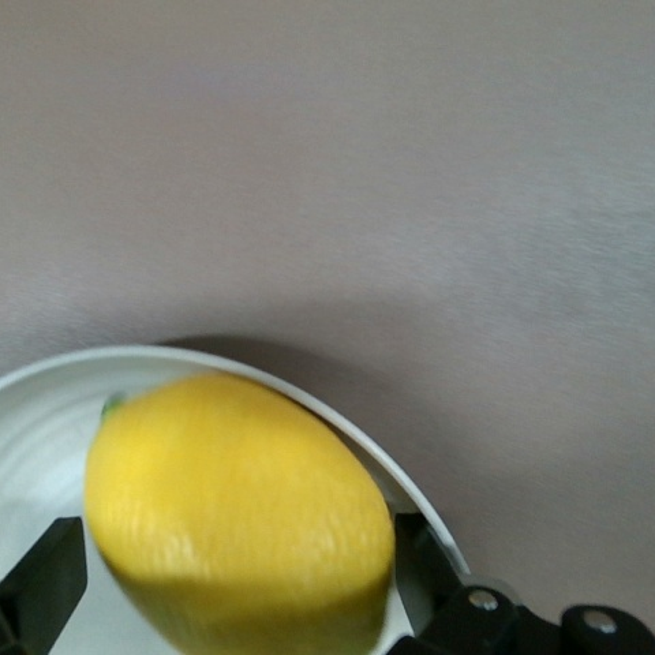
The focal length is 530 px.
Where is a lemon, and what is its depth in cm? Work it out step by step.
Position in the image: (240, 526)
Opposite edges: (86, 514), (388, 514)
Size in the image = 388 − 86 = 302 px
Actual size ≈ 7.4 cm
Distance from the camera = focal length × actual size / size in the image = 530 × 7.4 / 302 = 13.0 cm
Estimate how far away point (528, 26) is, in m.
0.146
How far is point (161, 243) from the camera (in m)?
0.168
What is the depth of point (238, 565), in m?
0.117
